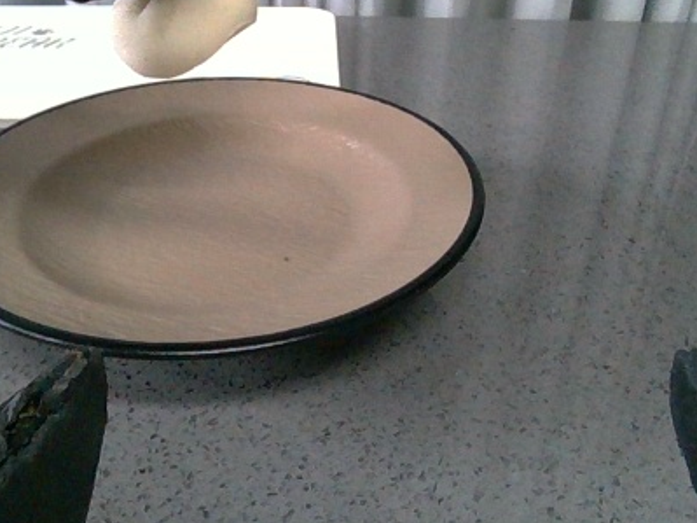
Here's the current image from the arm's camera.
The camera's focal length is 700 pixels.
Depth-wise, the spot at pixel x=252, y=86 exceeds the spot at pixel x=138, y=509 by 0.165 meters.
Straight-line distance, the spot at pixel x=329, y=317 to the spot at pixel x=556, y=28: 0.551 meters.
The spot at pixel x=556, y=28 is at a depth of 0.671 meters.
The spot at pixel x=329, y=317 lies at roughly 0.223 meters from the camera.
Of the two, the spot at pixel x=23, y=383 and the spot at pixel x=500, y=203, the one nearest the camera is the spot at pixel x=23, y=383.
